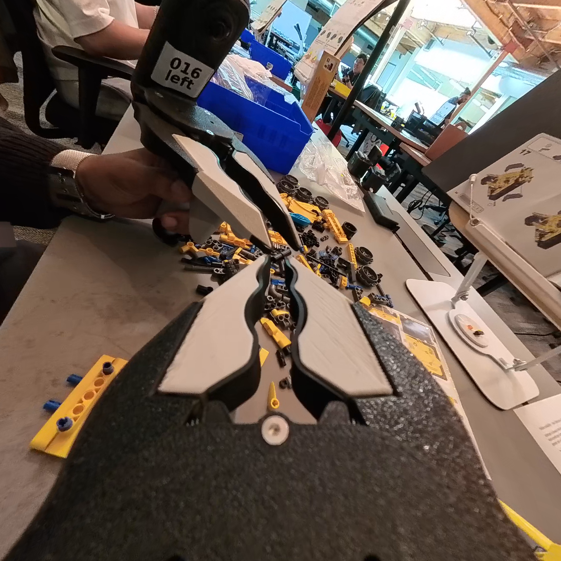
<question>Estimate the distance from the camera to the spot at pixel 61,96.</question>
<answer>The camera is separated from the spot at pixel 61,96 by 77 centimeters.</answer>
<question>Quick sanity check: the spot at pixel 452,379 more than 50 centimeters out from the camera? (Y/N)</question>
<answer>N</answer>
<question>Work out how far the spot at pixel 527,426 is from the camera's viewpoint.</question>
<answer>Measured from the camera, the spot at pixel 527,426 is 31 centimeters away.</answer>
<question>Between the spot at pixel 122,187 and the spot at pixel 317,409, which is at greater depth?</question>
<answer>Comparing the spot at pixel 317,409 and the spot at pixel 122,187, the more distant object is the spot at pixel 122,187.</answer>
